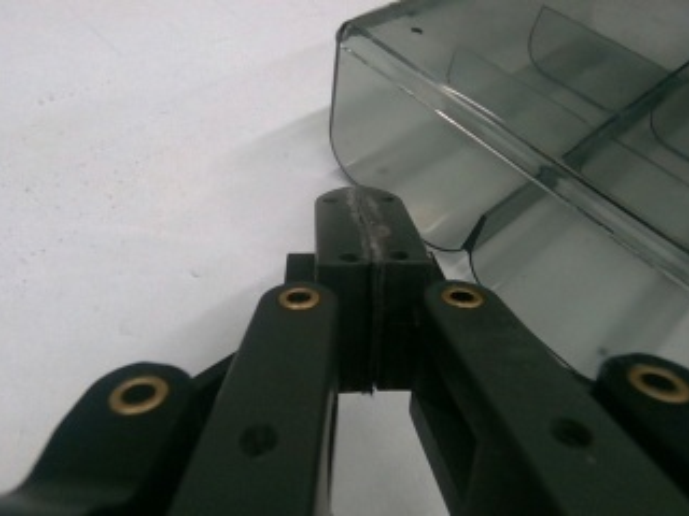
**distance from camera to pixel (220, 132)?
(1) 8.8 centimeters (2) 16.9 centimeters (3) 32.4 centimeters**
2

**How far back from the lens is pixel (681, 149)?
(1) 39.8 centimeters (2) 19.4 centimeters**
2

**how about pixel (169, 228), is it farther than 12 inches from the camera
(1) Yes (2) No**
2

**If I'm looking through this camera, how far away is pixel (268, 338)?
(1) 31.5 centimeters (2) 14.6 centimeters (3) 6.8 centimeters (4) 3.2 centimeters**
3

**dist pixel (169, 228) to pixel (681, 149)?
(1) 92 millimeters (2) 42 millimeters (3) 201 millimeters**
3

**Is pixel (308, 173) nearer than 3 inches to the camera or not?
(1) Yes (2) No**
2

